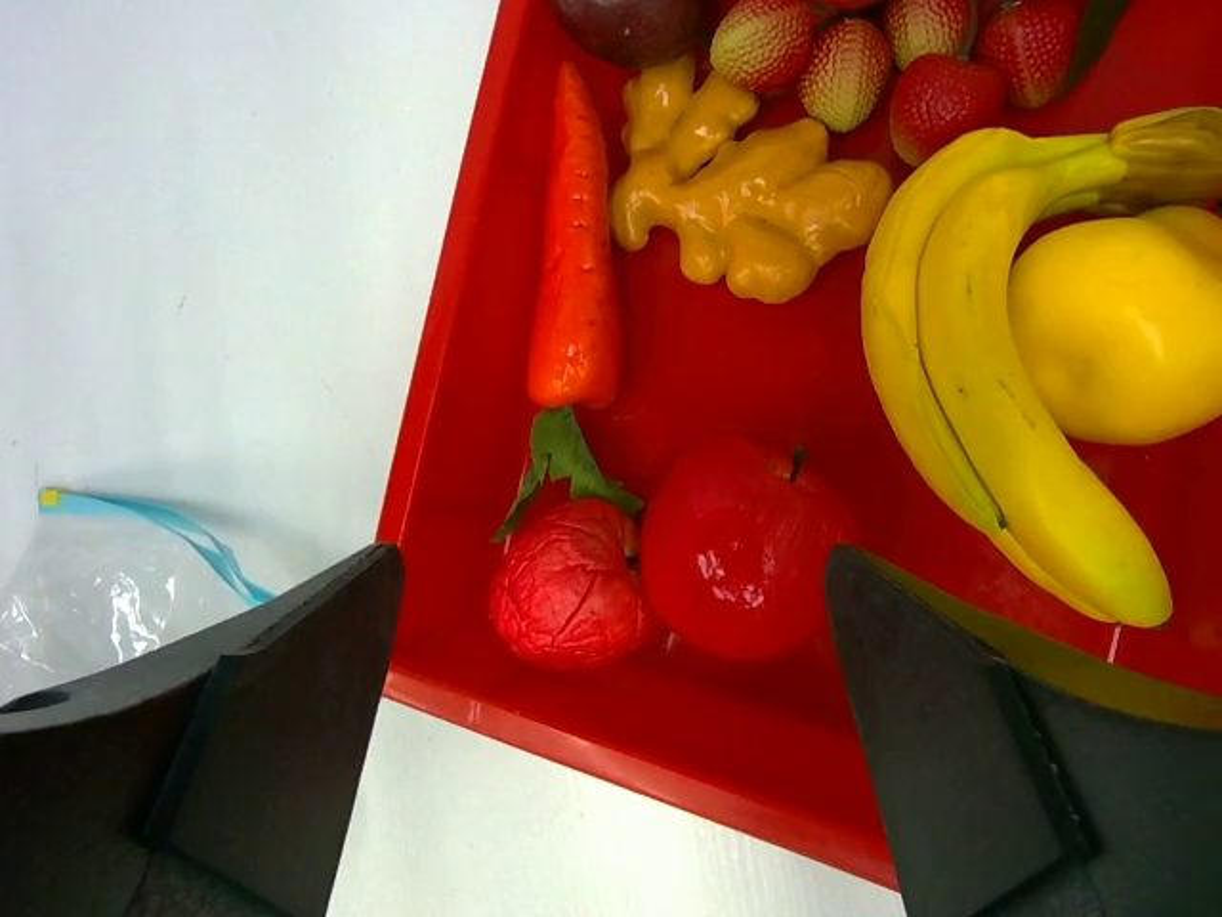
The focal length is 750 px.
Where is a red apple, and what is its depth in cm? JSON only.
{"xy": [741, 549], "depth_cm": 25.7}
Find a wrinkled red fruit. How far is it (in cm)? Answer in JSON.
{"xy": [569, 579], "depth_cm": 27.6}
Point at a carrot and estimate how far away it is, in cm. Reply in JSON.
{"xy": [573, 249], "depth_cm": 30.1}
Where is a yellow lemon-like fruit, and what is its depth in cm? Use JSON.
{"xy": [1117, 325], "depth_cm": 22.0}
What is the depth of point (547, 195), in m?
0.307
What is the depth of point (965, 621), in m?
0.101
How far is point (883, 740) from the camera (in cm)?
11.9
